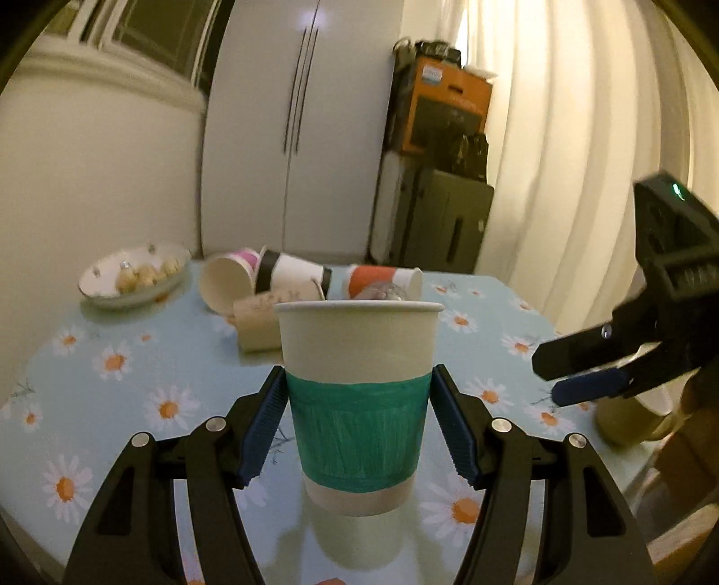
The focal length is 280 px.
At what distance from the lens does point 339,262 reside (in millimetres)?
1663

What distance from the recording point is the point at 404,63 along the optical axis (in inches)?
41.61

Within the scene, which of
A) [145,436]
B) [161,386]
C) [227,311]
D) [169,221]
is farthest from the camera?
[169,221]

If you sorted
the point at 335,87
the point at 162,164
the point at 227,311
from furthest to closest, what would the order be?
the point at 335,87 > the point at 162,164 > the point at 227,311

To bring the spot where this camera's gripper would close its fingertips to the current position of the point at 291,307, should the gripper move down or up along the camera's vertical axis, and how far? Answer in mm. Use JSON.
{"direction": "up", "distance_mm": 33}

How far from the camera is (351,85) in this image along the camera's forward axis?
3.832 feet

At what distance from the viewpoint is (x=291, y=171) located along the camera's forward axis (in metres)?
1.352

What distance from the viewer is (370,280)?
338 millimetres

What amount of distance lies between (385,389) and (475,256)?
128.5cm

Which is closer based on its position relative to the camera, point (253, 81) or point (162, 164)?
point (162, 164)

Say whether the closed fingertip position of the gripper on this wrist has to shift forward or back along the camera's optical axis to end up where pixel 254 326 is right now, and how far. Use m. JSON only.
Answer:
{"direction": "forward", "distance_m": 0.111}

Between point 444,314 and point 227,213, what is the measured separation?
1411mm

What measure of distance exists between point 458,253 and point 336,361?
4.024 ft

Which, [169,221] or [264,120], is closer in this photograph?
[169,221]

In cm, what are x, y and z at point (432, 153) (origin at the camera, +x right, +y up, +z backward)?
(31.0, 64.8, -106.7)

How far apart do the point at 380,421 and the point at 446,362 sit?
22.7 centimetres

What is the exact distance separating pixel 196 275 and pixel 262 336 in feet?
0.794

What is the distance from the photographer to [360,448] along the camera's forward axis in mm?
90

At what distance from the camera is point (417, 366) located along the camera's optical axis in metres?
0.096

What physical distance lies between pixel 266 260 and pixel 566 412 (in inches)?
15.53

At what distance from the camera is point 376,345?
0.290ft

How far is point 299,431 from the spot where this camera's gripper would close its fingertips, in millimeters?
42

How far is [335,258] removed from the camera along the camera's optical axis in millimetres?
1648

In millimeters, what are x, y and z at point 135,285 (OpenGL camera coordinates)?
(-315, 22, -291)

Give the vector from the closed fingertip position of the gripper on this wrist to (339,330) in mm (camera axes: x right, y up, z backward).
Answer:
(-7, 26, 43)

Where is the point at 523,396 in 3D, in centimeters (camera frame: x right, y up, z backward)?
(17.8, -10.4, -25.6)
